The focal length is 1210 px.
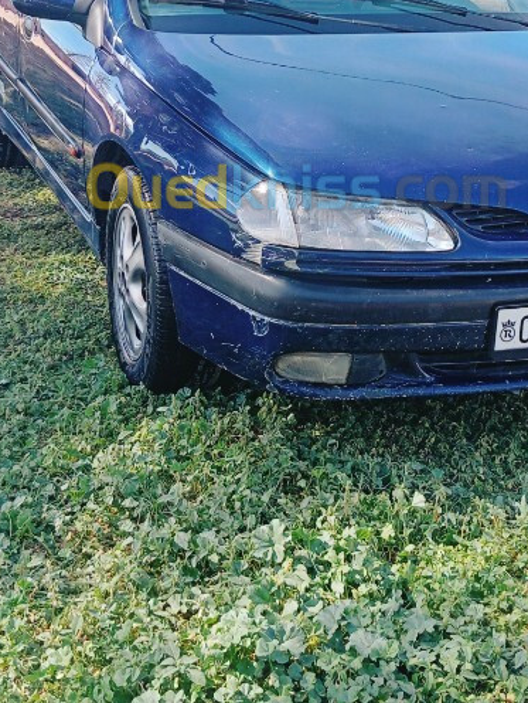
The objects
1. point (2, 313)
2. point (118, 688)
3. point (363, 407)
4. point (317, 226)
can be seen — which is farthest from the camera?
point (2, 313)

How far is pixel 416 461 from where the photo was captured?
325 cm

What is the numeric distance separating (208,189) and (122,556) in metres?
0.91

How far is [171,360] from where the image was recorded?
3420 mm

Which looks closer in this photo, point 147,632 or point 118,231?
point 147,632

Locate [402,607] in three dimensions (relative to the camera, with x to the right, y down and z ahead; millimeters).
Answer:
(297, 539, 2682)

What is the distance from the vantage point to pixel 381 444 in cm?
336

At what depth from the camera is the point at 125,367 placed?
371 cm

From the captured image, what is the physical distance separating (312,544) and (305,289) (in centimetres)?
58

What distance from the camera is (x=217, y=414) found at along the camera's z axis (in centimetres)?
341

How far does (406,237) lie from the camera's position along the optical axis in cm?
291

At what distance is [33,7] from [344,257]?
67.4 inches

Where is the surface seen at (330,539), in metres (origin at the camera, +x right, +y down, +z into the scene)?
(0.15, 0.42, 2.85)

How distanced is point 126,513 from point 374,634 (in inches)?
30.0

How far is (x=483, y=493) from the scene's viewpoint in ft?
10.3

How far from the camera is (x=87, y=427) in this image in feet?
11.2

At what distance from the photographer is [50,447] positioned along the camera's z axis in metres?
3.33

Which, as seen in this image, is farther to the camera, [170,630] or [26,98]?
[26,98]

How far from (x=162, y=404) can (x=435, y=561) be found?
3.37 ft

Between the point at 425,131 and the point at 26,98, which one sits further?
the point at 26,98

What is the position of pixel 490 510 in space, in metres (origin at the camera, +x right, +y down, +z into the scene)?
(0.55, 0.38, 3.03)

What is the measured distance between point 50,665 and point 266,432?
99 centimetres

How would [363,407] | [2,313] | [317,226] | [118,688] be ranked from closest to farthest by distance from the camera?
[118,688] < [317,226] < [363,407] < [2,313]
